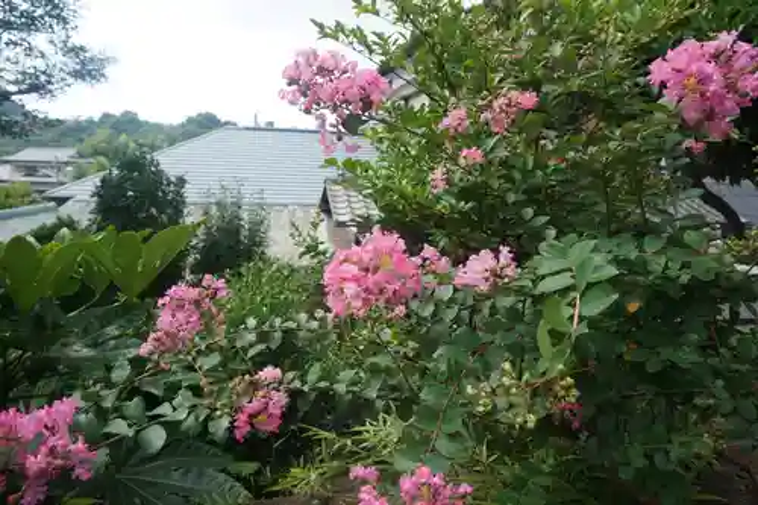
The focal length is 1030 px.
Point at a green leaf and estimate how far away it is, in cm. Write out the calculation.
Position in the image: (162, 252)
Endpoints: (135, 288), (187, 225)
Size in pixels = sqrt((187 - 135)**2 + (288 - 225)**2) = 82 px
Physical size ~ 14.6 cm
Depth = focal length * physical size / size in pixels = 1030 * 14.6 / 82 = 183.4 cm
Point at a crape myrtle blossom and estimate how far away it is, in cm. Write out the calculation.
Position in the image: (332, 91)
Endpoints: (285, 67), (375, 111)
Size in pixels = sqrt((375 - 285)**2 + (111 - 67)**2) = 100 px
Physical size ~ 17.3 cm
Depth = focal length * physical size / size in pixels = 1030 * 17.3 / 100 = 178.2 cm
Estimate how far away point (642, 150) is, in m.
1.597
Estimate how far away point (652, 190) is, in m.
1.667
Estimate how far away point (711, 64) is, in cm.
151.4
